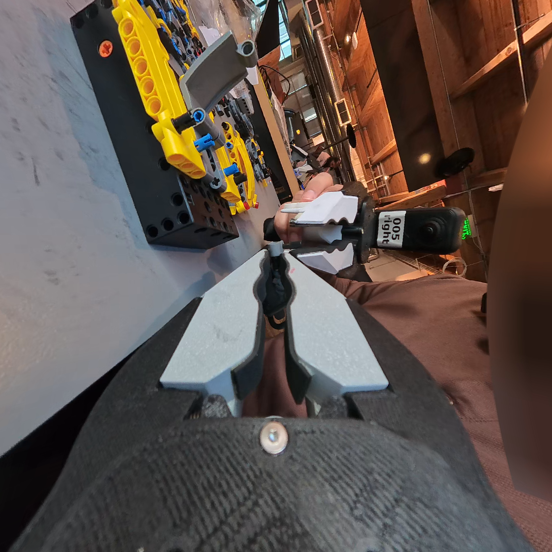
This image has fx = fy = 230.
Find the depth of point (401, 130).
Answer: 3.640 m
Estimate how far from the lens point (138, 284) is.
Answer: 0.090 m
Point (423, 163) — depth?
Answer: 3.674 m
